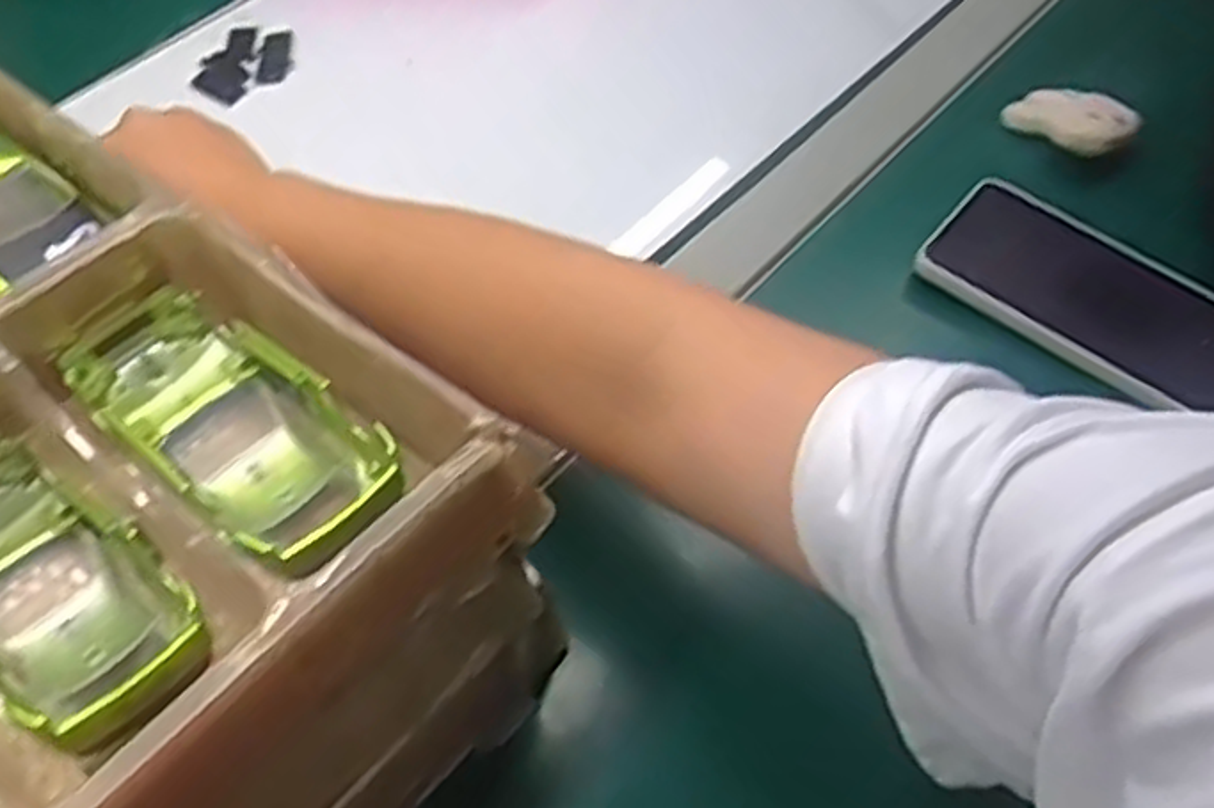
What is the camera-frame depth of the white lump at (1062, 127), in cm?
63.9
